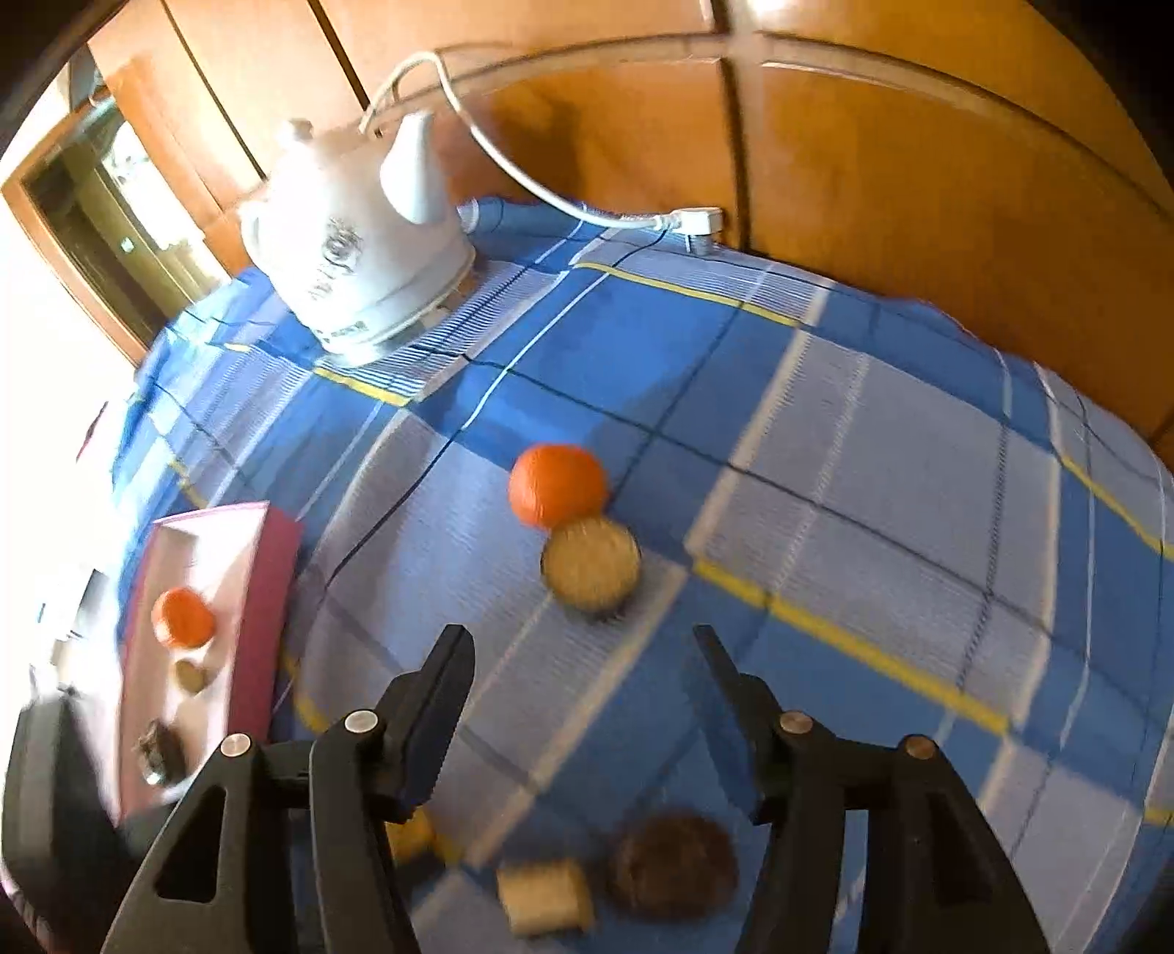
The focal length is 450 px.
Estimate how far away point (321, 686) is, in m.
0.166
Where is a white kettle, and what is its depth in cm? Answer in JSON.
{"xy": [356, 233], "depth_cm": 21.9}
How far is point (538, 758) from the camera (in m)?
0.152
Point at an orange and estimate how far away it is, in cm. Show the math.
Position in the image: (556, 481)
Endpoints: (508, 486), (607, 486)
Apparent size = 607 - 508 = 99 px
Real size ≈ 3.9 cm
Distance from the camera = focal length × real size / apparent size = 450 × 3.9 / 99 = 17.7 cm
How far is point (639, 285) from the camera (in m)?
0.261
